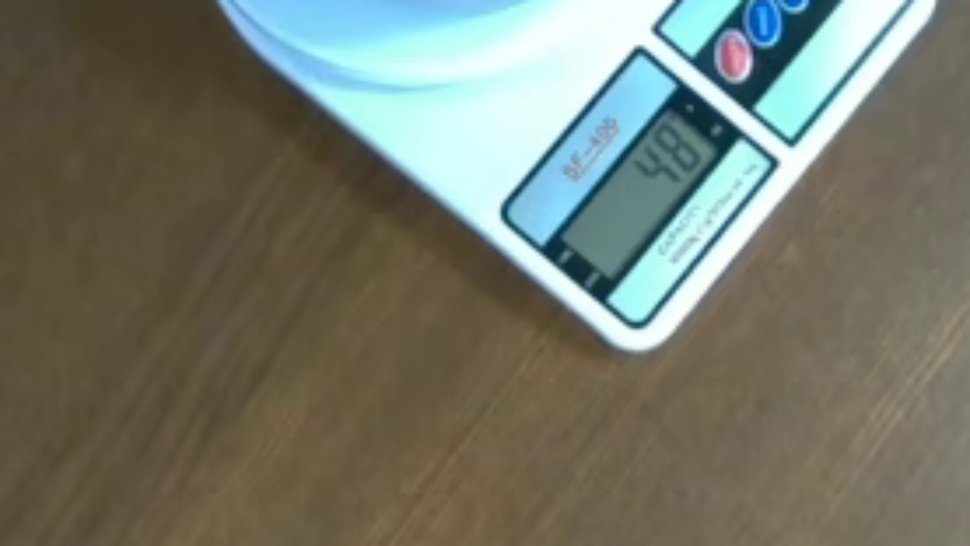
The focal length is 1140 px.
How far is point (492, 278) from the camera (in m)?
0.358
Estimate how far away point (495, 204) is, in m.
0.338
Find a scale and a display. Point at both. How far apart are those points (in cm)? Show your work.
Scale: at (607, 113), depth ≈ 34.2 cm
Display: at (670, 162), depth ≈ 34.2 cm
Gap in the image plane ≈ 2.4 cm
Depth gap = 34.2 − 34.2 = 0.0 cm
Total distance = √(gap in the image plane² + depth gap²) = √(2.4² + 0.0²) = 2.4 cm
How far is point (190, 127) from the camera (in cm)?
36.8
